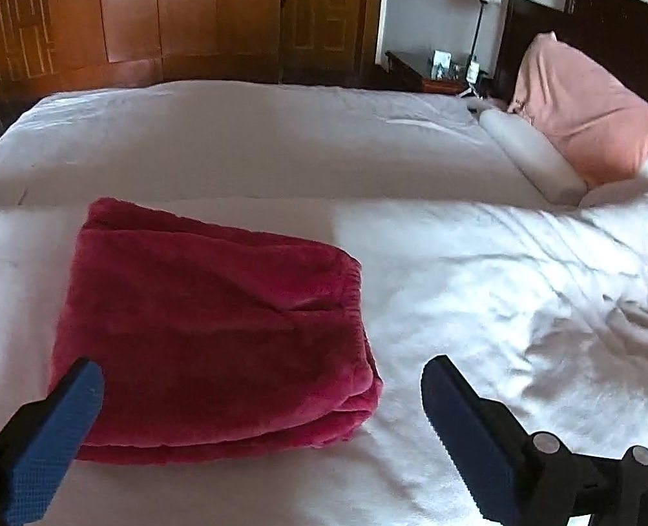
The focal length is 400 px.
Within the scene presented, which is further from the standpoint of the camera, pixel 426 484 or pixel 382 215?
pixel 382 215

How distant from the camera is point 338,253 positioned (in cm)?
41.1

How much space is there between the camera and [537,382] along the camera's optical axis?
0.405 metres

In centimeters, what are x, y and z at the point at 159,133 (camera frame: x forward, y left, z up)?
(102.1, 46.3, 37.2)

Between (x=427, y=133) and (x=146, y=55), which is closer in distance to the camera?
(x=427, y=133)

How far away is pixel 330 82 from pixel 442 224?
10.273 ft

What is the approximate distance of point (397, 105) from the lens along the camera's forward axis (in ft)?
4.461

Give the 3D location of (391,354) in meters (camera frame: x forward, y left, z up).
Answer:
(0.435, -0.077, -0.103)

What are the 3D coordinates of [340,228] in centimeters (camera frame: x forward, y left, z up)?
(55.6, -2.3, 4.8)

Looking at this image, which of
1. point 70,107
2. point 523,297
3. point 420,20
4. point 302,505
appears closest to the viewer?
point 302,505

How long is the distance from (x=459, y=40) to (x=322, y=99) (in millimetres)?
1149

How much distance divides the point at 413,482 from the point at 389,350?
0.505ft

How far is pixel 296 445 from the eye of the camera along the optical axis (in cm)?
32.6

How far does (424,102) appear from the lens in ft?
4.723

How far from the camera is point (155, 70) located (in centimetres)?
244.7

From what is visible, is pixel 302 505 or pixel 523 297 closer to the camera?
pixel 302 505

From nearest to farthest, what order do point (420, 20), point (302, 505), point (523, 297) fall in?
point (302, 505) < point (523, 297) < point (420, 20)

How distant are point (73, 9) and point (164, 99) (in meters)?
1.870

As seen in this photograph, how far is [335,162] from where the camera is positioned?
98.5 centimetres

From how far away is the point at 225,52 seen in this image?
244.4cm

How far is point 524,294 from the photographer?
50.5cm

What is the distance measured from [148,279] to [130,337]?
6.6cm

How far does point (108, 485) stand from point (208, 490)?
0.093 m
